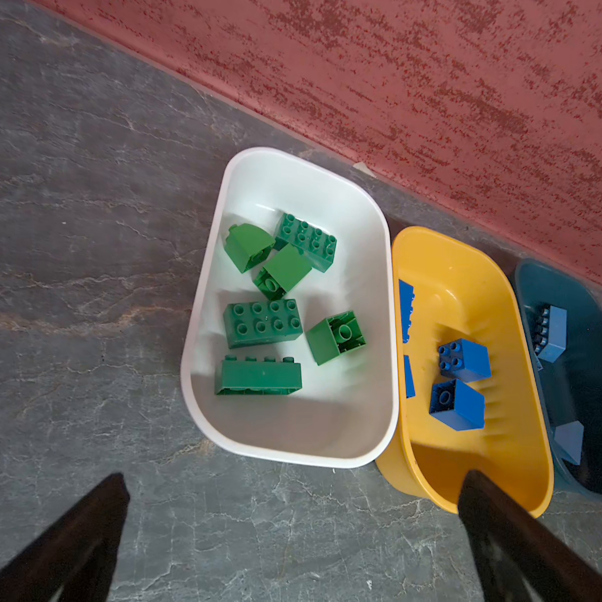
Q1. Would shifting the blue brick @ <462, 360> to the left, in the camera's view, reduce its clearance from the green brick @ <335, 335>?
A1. yes

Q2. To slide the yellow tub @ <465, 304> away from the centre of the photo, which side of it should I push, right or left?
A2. left

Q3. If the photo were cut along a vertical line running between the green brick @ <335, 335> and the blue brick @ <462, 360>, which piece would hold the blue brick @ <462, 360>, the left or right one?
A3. right

